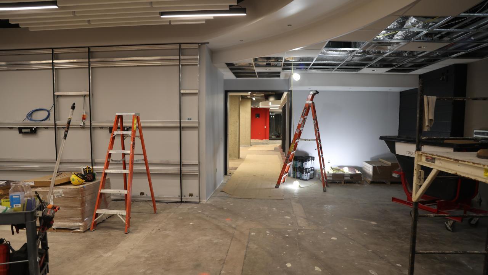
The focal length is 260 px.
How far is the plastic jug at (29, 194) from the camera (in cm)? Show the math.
Opposite edges: (26, 183), (29, 210)
True size ≈ 22.5 cm
Apparent size = sqrt((29 - 26)^2 + (210 - 183)^2) = 27 px
Distance from the camera = focal length * true size / apparent size = 260 * 22.5 / 27 = 216.7 cm
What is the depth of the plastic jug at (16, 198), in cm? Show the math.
Opposite edges: (16, 181), (17, 211)
True size ≈ 23.8 cm
Apparent size = sqrt((17 - 16)^2 + (211 - 181)^2) = 30 px
Distance from the camera = focal length * true size / apparent size = 260 * 23.8 / 30 = 206.3 cm
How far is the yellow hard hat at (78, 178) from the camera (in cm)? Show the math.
Opposite edges: (70, 180), (85, 180)
True size ≈ 21.4 cm
Apparent size = 85 - 70 = 15 px
Distance from the camera = focal length * true size / apparent size = 260 * 21.4 / 15 = 370.9 cm
